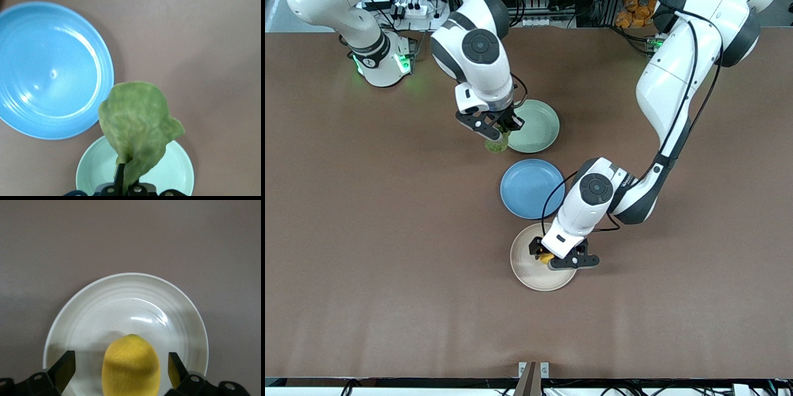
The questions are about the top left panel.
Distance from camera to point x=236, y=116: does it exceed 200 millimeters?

Yes.

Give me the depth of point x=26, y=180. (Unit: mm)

In this image, the depth of point x=26, y=180 is roughly 347 millimeters.

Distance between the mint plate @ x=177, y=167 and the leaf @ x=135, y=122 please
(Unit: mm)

The actual distance between the mint plate @ x=177, y=167 and the leaf @ x=135, y=122 is close to 208 millimeters.

